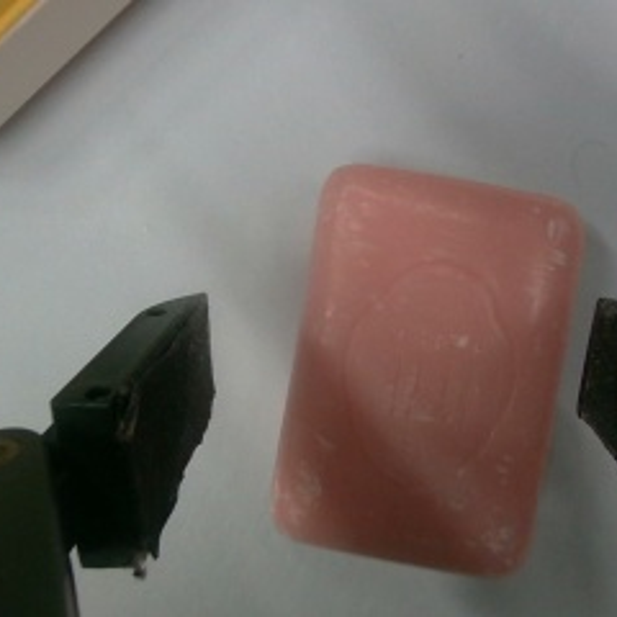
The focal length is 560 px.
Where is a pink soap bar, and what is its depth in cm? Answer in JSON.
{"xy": [446, 260], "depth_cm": 10.6}
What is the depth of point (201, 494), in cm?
14.1
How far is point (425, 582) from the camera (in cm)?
13.8
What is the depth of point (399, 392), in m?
0.11
